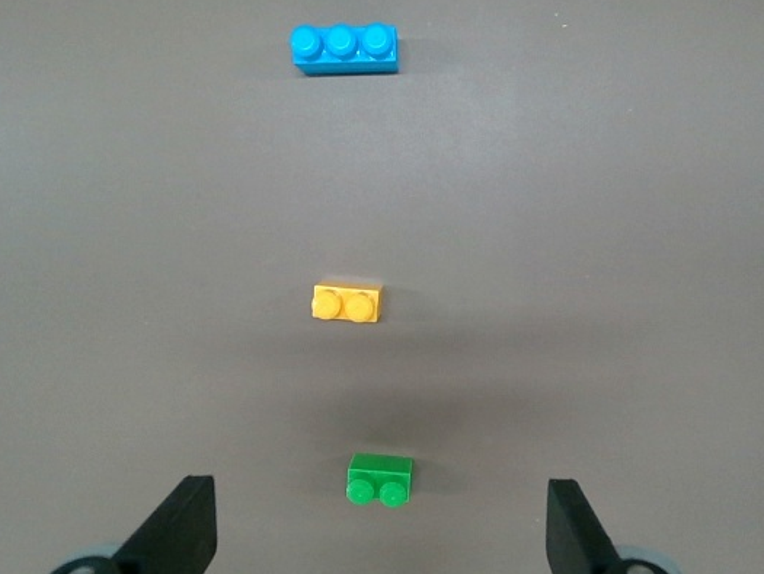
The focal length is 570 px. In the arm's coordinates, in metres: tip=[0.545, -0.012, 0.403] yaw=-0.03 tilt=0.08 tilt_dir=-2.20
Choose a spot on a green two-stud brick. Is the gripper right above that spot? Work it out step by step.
Green two-stud brick: at (382, 481)
Where the gripper would land: (427, 278)
Offset right in the picture ≈ -0.047 m
Offset up in the picture ≈ -0.197 m
Picture right, in the arm's axes = (cos(yaw), sin(yaw)) = (cos(-0.03), sin(-0.03)) = (1.000, -0.030)
Picture up, in the arm's axes = (-sin(yaw), cos(yaw)) = (0.030, 1.000)
Move = offset right × picture right + offset up × picture up = -0.047 × (1.000, -0.030) + (-0.197) × (0.030, 1.000) = (-0.053, -0.196) m
Goal = tip + move = (0.545, -0.012) + (-0.053, -0.196) = (0.492, -0.208) m
Distance to move = √((-0.053)² + (-0.196)²) = 0.203 m
Lined up (within 0.02 m)? 0.203 ≥ 0.02, so no
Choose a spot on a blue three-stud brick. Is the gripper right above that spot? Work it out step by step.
Blue three-stud brick: at (345, 48)
Where the gripper would land: (427, 278)
Offset right in the picture ≈ -0.068 m
Offset up in the picture ≈ 0.215 m
Picture right, in the arm's axes = (cos(yaw), sin(yaw)) = (cos(-0.03), sin(-0.03)) = (1.000, -0.030)
Picture up, in the arm's axes = (-sin(yaw), cos(yaw)) = (0.030, 1.000)
Move = offset right × picture right + offset up × picture up = -0.068 × (1.000, -0.030) + 0.215 × (0.030, 1.000) = (-0.062, 0.217) m
Goal = tip + move = (0.545, -0.012) + (-0.062, 0.217) = (0.483, 0.205) m
Distance to move = √((-0.062)² + 0.217²) = 0.226 m
Lined up (within 0.02 m)? 0.226 ≥ 0.02, so no
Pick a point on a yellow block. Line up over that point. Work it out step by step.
Yellow block: at (347, 303)
Where the gripper would land: (427, 278)
Offset right in the picture ≈ -0.074 m
Offset up in the picture ≈ -0.015 m
Picture right, in the arm's axes = (cos(yaw), sin(yaw)) = (cos(-0.03), sin(-0.03)) = (1.000, -0.030)
Picture up, in the arm's axes = (-sin(yaw), cos(yaw)) = (0.030, 1.000)
Move = offset right × picture right + offset up × picture up = -0.074 × (1.000, -0.030) + (-0.015) × (0.030, 1.000) = (-0.074, -0.013) m
Goal = tip + move = (0.545, -0.012) + (-0.074, -0.013) = (0.471, -0.025) m
Distance to move = √((-0.074)² + (-0.013)²) = 0.075 m
Lined up before the move (within 0.02 m)? 0.075 ≥ 0.02, so no
